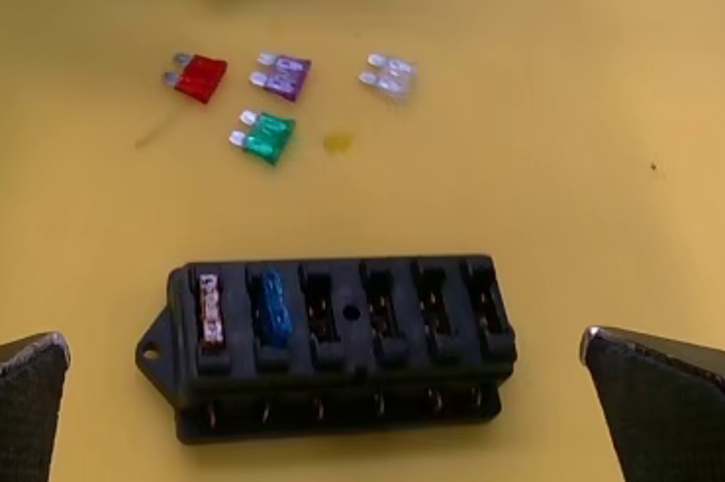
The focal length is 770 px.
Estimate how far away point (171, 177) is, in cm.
24.6
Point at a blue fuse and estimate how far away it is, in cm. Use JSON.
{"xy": [275, 318], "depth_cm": 19.0}
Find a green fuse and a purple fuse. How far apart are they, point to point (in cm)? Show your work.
Green fuse: pixel (267, 136), depth ~ 25.6 cm
Purple fuse: pixel (281, 73), depth ~ 27.3 cm
Gap in the image plane ~ 2.7 cm
Depth gap = 27.3 - 25.6 = 1.7 cm
Distance = sqrt(gap in the image plane**2 + depth gap**2) = sqrt(2.7**2 + 1.7**2) = 3.2 cm
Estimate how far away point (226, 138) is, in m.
0.26
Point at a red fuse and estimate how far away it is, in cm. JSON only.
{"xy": [196, 77], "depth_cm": 26.4}
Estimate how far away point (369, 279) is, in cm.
20.3
